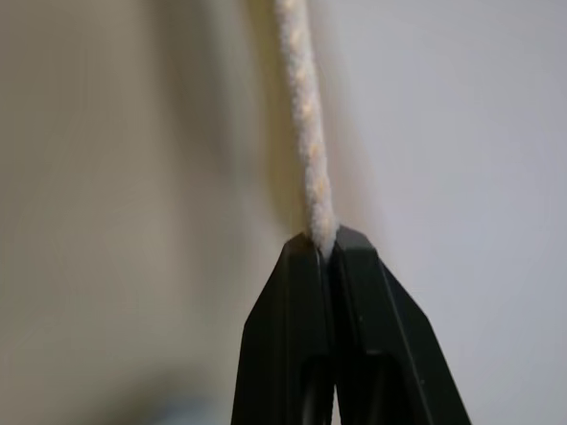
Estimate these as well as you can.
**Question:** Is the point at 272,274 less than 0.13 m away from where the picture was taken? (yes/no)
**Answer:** yes

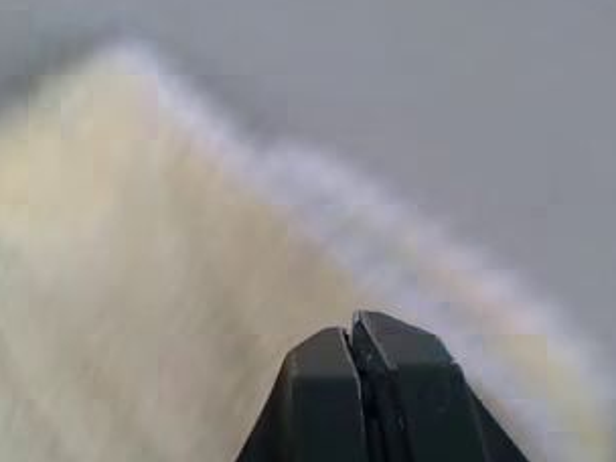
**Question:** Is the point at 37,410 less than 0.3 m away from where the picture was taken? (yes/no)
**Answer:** yes

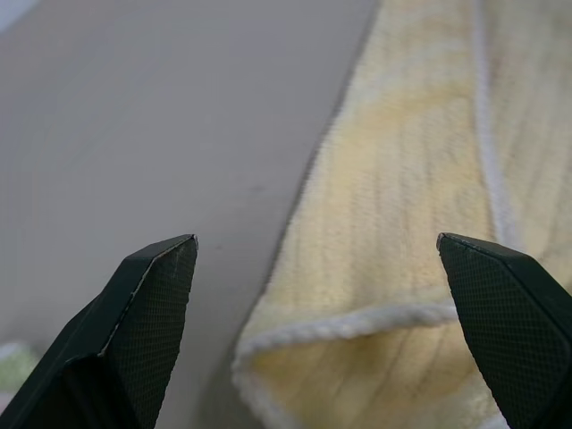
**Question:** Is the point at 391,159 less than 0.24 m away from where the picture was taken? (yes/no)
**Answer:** yes

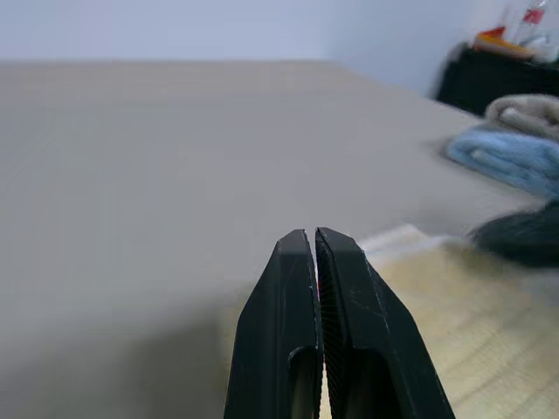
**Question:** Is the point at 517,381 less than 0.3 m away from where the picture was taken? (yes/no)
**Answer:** yes

